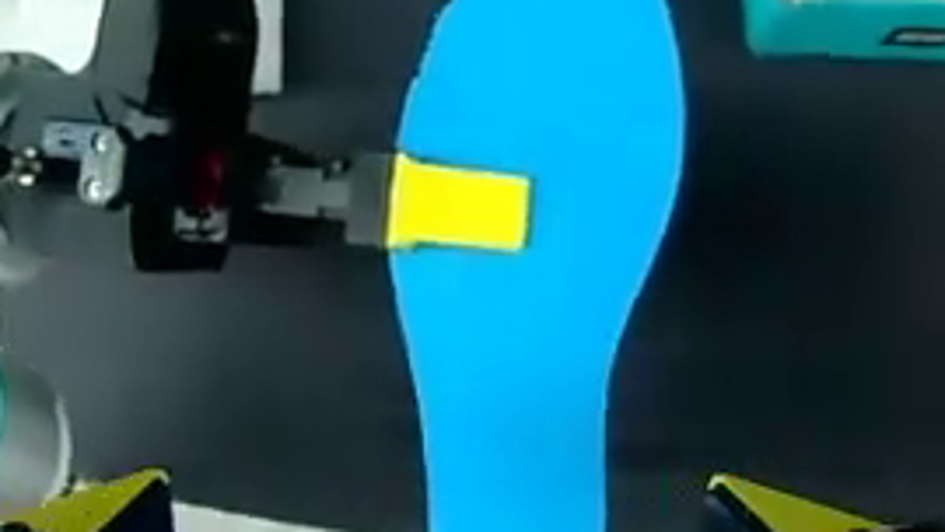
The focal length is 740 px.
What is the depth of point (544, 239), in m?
0.22
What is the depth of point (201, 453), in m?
0.69
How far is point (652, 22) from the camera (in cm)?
22.0
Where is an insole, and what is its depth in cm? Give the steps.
Pixel: (551, 85)
Opposite edges: (395, 280), (636, 300)
Size in the image = √((636 - 395)² + (300 - 280)²) = 242 px
Real size ≈ 7.4 cm
Distance from the camera = focal length × real size / size in the image = 740 × 7.4 / 242 = 22.6 cm
